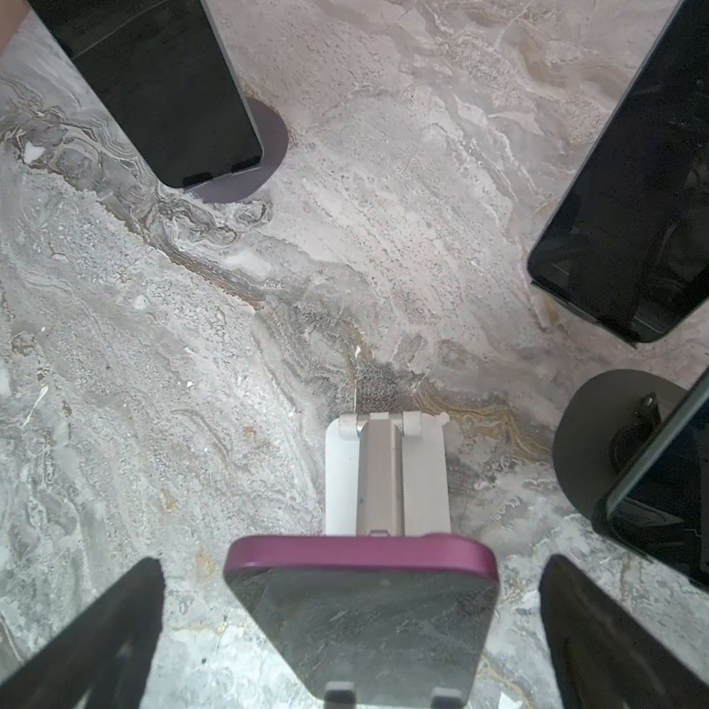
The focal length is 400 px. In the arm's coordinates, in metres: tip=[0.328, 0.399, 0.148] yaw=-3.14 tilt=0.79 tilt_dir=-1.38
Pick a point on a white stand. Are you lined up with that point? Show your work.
White stand: at (385, 477)
Where the gripper would land if lowered vertically: (347, 577)
Gap right in the picture ≈ 0.002 m
Gap up in the picture ≈ 0.022 m
Picture right, in the arm's axes = (cos(yaw), sin(yaw)) = (cos(-3.14), sin(-3.14)) = (-1.000, -0.002)
Picture up, in the arm's axes = (-sin(yaw), cos(yaw)) = (0.002, -1.000)
Move = gap right × picture right + gap up × picture up = 0.002 × (-1.000, -0.002) + 0.022 × (0.002, -1.000) = (-0.002, -0.022) m
Goal = tip + move = (0.328, 0.399) + (-0.002, -0.022) = (0.326, 0.377) m
Length of the move = √((-0.002)² + (-0.022)²) = 0.022 m
Lined up (within 0.02 m)? 0.022 ≥ 0.02, so no
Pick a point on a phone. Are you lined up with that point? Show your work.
Phone: at (361, 625)
Where the gripper would land if lowered vertically: (347, 577)
Gap right in the picture ≈ 0.000 m
Gap up in the picture ≈ -0.017 m
Picture right, in the arm's axes = (cos(yaw), sin(yaw)) = (cos(-3.14), sin(-3.14)) = (-1.000, -0.002)
Picture up, in the arm's axes = (-sin(yaw), cos(yaw)) = (0.002, -1.000)
Move = gap right × picture right + gap up × picture up = 0.000 × (-1.000, -0.002) + (-0.017) × (0.002, -1.000) = (0.000, 0.017) m
Goal = tip + move = (0.328, 0.399) + (0.000, 0.017) = (0.328, 0.416) m
Length of the move = √(0.000² + 0.017²) = 0.017 m
Lined up (within 0.02 m)? 0.017 < 0.02, so yes
